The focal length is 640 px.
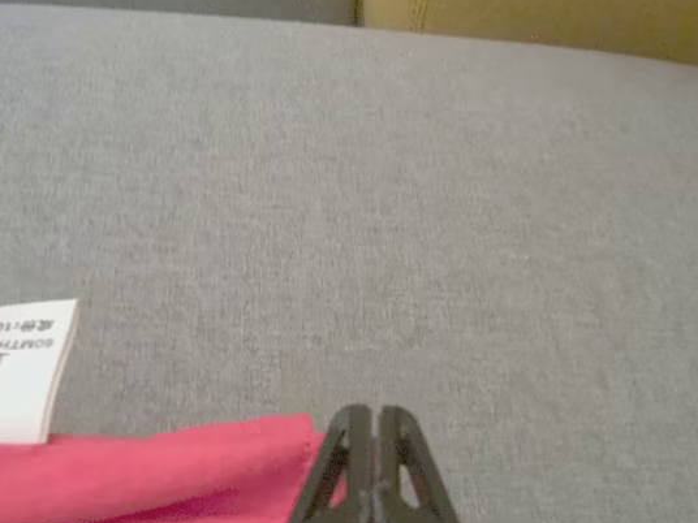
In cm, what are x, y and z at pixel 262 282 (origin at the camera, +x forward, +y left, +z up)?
(21.5, 2.9, -0.7)

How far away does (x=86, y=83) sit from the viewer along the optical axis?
27.0 centimetres

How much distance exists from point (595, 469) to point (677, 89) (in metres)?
0.235

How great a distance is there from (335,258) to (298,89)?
93 mm

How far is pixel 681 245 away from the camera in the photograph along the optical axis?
0.256 meters

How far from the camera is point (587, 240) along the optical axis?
9.79 inches

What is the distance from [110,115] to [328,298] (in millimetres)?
115

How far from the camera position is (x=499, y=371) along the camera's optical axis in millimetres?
206

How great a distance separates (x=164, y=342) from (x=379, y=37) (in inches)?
7.98

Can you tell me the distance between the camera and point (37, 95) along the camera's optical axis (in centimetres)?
26.0

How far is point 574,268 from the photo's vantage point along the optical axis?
0.783 feet

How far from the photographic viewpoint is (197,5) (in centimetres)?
44.9

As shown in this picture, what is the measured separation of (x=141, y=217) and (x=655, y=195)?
20.5 cm

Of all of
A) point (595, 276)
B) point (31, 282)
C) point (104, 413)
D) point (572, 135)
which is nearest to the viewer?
point (104, 413)

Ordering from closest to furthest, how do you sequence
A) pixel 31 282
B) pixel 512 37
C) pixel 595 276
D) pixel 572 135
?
1. pixel 31 282
2. pixel 595 276
3. pixel 572 135
4. pixel 512 37

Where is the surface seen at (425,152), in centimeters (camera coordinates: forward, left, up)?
(26.7, -3.1, 4.2)

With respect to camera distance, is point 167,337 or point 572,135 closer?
point 167,337

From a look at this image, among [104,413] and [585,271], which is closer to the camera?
[104,413]

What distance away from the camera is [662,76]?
350mm

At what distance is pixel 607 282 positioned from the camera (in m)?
0.237

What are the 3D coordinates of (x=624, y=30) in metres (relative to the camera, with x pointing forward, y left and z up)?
(0.428, -0.174, 0.144)

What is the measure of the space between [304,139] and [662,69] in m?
0.216

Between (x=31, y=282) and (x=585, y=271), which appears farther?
(x=585, y=271)
